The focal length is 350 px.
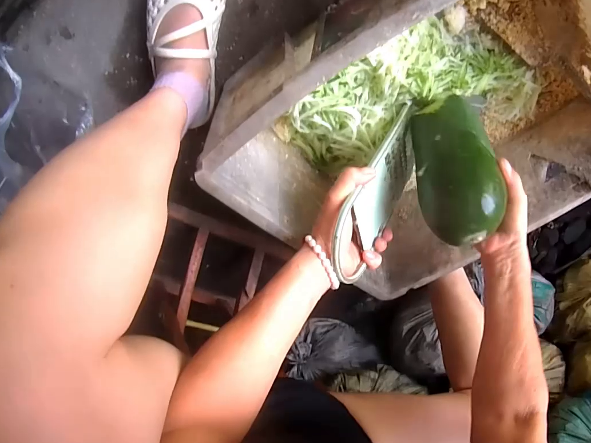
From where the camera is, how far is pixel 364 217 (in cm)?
37.1

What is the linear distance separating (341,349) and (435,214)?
643 millimetres

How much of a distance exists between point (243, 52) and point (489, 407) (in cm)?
48.9

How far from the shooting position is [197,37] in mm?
334

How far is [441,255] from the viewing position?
0.48 m

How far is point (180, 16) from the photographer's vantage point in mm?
314

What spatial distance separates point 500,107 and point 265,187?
372 millimetres

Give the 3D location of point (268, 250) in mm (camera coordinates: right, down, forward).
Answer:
(-49, 51, 629)

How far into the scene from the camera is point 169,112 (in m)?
0.28

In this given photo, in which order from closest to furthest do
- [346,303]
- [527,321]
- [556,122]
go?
[527,321]
[556,122]
[346,303]

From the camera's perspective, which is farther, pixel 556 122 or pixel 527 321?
pixel 556 122

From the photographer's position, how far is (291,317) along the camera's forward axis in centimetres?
31.1

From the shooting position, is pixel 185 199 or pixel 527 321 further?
pixel 185 199

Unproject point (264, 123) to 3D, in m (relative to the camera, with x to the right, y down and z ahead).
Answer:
(-0.026, -0.078, 0.274)

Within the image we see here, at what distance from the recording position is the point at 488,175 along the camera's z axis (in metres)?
0.32

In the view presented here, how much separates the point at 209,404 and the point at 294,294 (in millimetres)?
125

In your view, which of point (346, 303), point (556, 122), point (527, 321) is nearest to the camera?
point (527, 321)

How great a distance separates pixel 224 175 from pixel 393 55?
0.760 feet

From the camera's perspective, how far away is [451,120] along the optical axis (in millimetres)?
362

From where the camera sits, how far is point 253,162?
0.39 meters

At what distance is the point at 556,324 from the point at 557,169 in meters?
0.64

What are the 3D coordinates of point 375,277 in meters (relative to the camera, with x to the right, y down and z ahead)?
(0.119, 0.084, 0.511)

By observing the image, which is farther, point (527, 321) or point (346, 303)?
point (346, 303)
